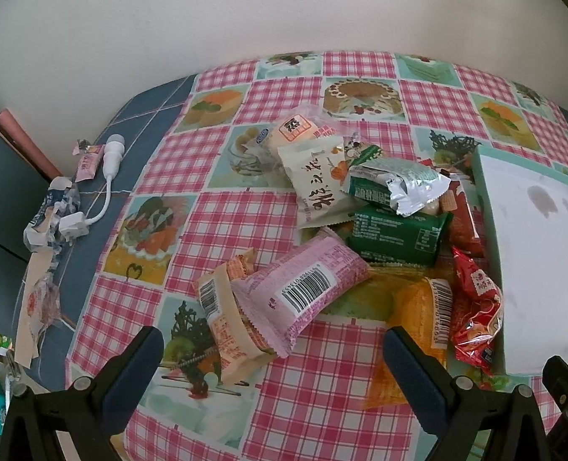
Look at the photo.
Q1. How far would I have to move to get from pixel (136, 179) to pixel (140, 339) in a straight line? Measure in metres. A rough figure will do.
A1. 0.34 metres

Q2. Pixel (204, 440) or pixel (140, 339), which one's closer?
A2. pixel (140, 339)

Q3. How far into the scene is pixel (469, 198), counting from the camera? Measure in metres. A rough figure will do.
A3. 0.22 metres

